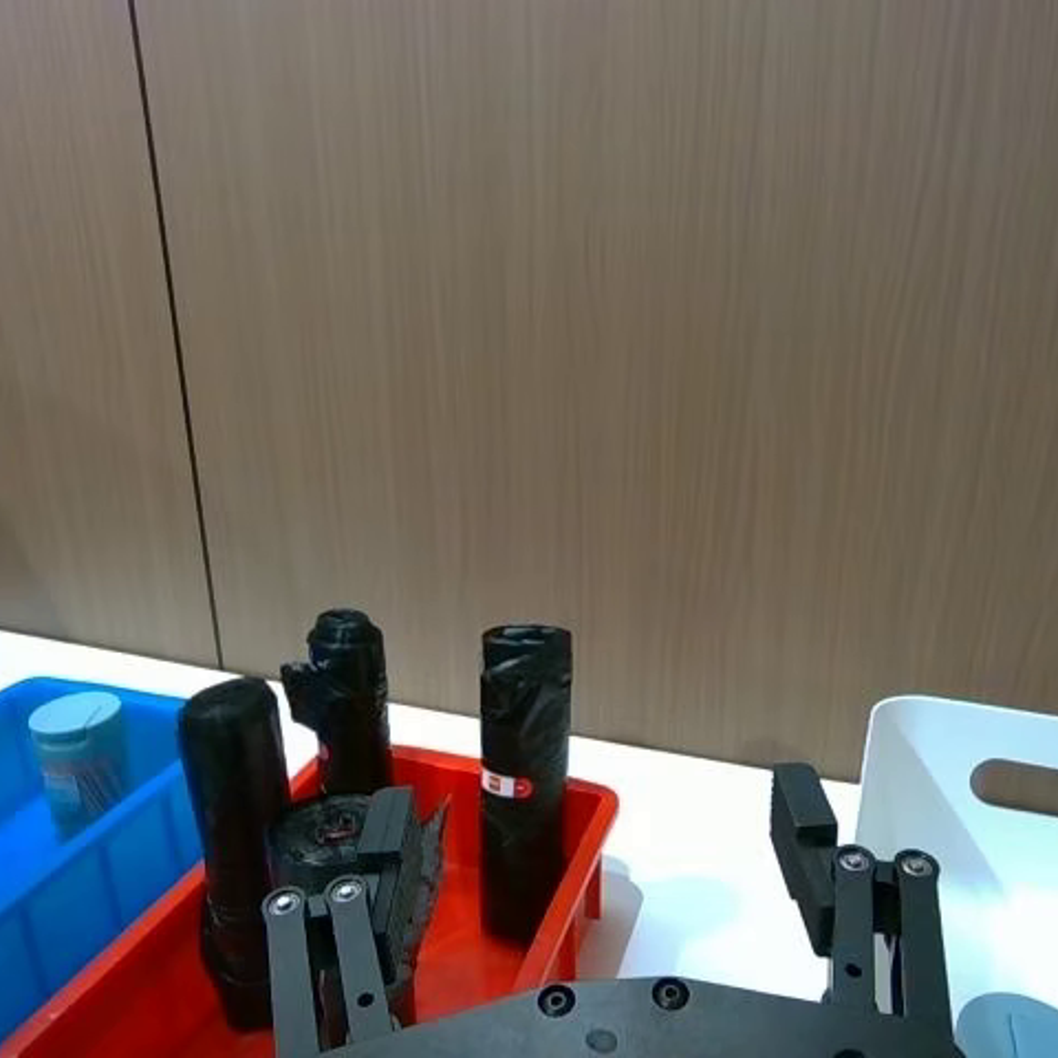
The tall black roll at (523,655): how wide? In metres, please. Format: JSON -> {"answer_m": 0.040}
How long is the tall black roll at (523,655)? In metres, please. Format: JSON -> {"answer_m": 0.163}
